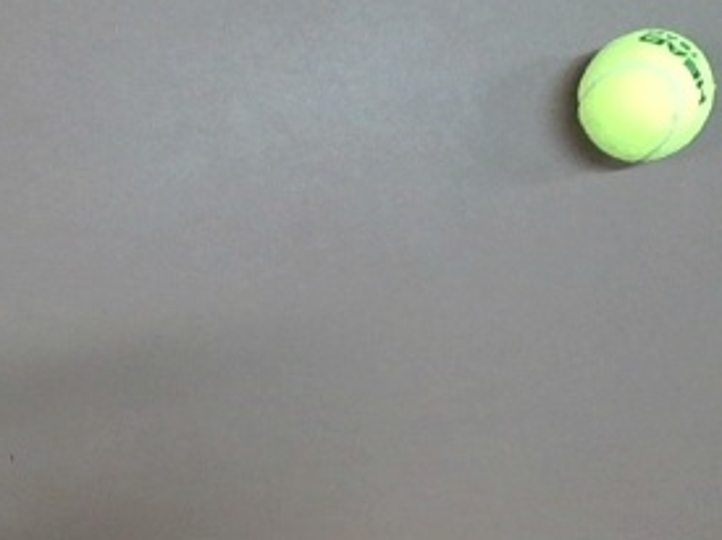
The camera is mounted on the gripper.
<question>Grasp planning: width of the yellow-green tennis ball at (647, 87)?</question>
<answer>Width-wise, the yellow-green tennis ball at (647, 87) comes in at 6.5 centimeters.</answer>
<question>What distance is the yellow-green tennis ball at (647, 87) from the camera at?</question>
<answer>The depth at the yellow-green tennis ball at (647, 87) is 51.2 centimeters.</answer>
